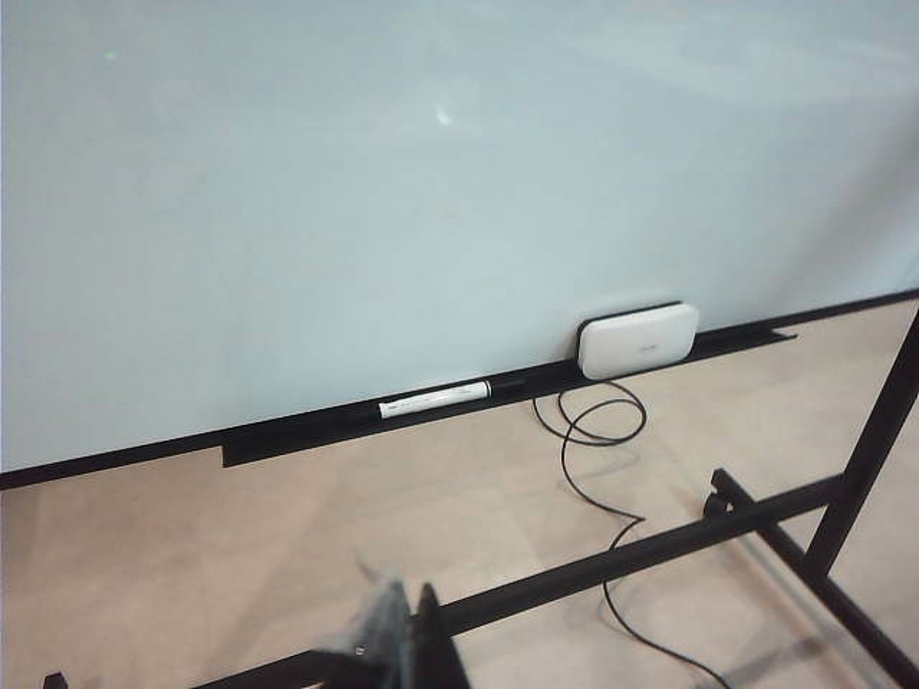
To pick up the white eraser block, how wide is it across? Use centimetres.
6.2
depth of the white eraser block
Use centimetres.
64.6
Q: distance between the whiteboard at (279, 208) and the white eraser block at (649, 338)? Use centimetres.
37.1
